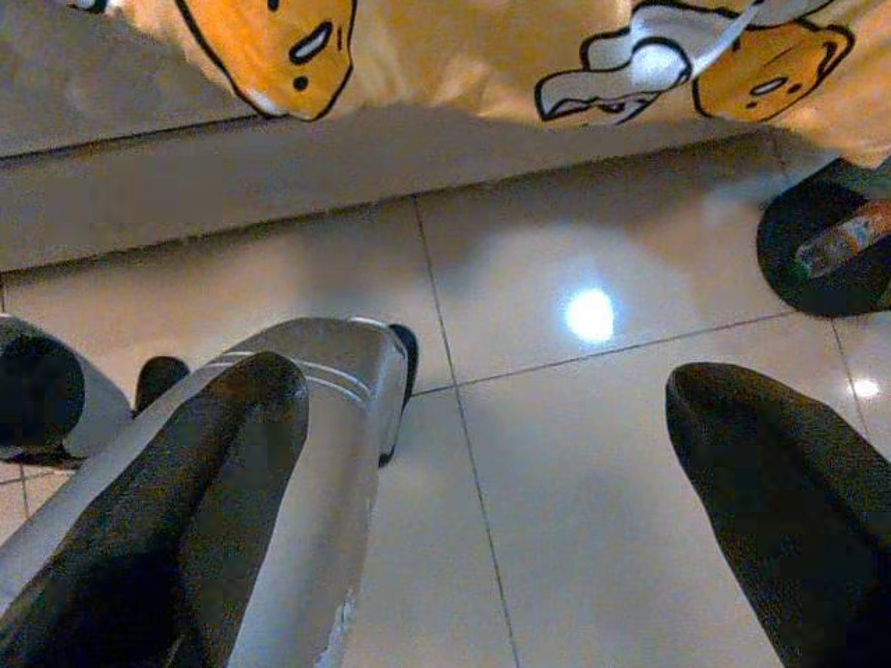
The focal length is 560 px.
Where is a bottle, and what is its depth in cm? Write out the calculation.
Position in the image: (865, 228)
Endpoints: (834, 227), (853, 256)
Span in the image = √((853 - 834)² + (256 - 227)²) = 35 px
Actual span ≈ 4.1 cm
Depth = focal length × actual span / span in the image = 560 × 4.1 / 35 = 65.6 cm
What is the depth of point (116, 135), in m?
0.458
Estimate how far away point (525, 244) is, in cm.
72.6
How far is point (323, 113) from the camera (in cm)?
33.5
